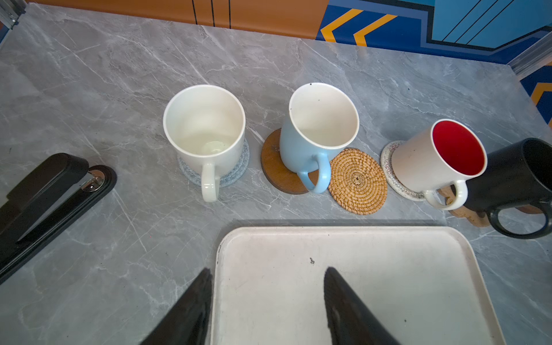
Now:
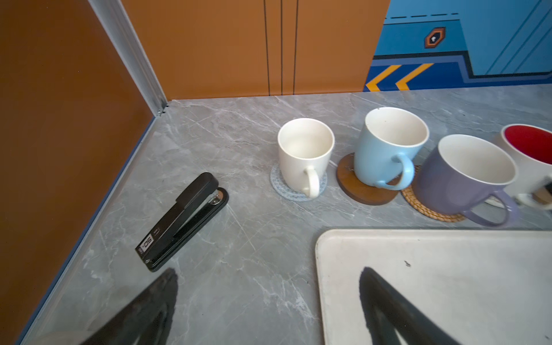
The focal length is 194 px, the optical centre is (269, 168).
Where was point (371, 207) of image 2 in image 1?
[291, 197]
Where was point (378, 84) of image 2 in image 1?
[334, 32]
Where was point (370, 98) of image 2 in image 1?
[321, 51]
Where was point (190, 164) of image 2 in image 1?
[58, 125]
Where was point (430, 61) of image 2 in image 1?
[394, 12]
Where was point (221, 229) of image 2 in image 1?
[102, 224]
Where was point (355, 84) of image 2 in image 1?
[308, 26]
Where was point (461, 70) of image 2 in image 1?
[421, 30]
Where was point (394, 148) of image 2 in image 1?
[314, 147]
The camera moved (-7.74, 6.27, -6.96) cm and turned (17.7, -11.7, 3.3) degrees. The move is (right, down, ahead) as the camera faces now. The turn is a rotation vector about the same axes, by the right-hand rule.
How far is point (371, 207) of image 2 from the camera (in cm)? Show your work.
Same point in image 1: (291, 197)
Lens distortion: small
With the camera's turn undone = (291, 197) rotated by (-17.7, 11.7, -3.3) degrees = (341, 264)
Disparity in y = 264 - 207 = 57 px
Pixels from centre = 264 - 168 = 96 px
Depth = (focal length * move down - pixels from centre * move ahead) / disparity = (194 * 6.27 - 96 * (-6.96)) / 57 = (1216.38 - (-668.16)) / 57 = 1884.54 / 57 = 33.1 cm
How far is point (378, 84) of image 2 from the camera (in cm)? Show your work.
Same point in image 1: (334, 32)
Lens distortion: small, but non-square pixels can throw off triangulation
Depth ≈ 56.0 cm
